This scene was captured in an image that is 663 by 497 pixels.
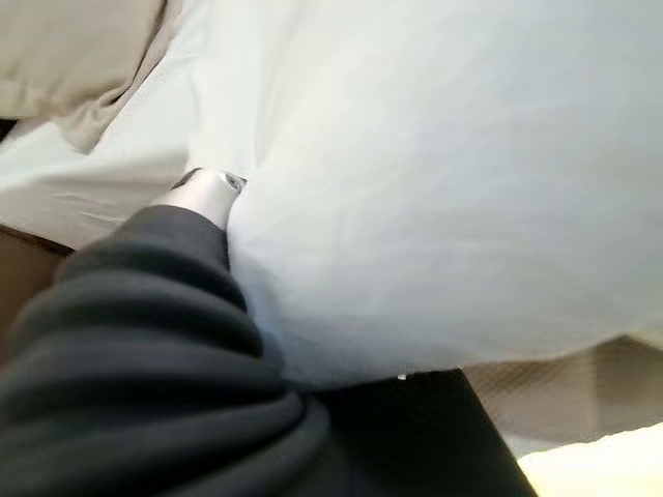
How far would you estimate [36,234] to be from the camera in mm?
418

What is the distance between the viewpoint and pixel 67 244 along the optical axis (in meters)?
0.432

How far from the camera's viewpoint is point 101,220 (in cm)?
40.9

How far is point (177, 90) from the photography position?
29.8 centimetres

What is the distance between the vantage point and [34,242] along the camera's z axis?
424 mm

